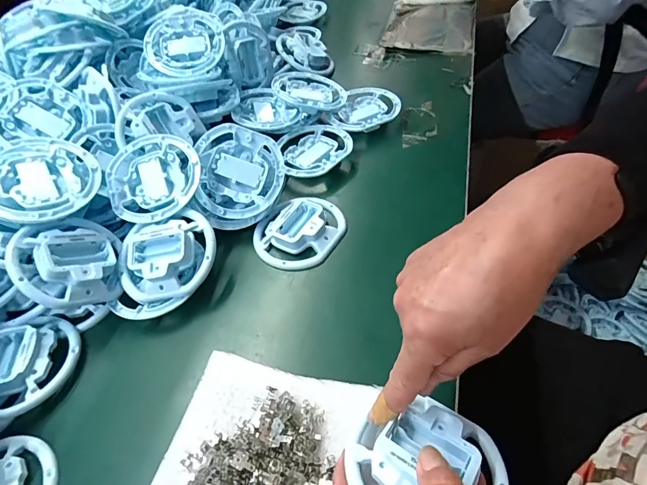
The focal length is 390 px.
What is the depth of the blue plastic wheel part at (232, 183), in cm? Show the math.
Edges: (230, 123), (230, 230)
Actual size ≈ 12.3 cm
Apparent size = 230 - 123 = 107 px
Depth = focal length × actual size / apparent size = 390 × 12.3 / 107 = 44.8 cm
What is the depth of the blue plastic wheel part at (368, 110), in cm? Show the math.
Edges: (326, 114), (398, 114)
Actual size ≈ 10.2 cm
Apparent size = 398 - 326 = 72 px
Depth = focal length × actual size / apparent size = 390 × 10.2 / 72 = 55.2 cm
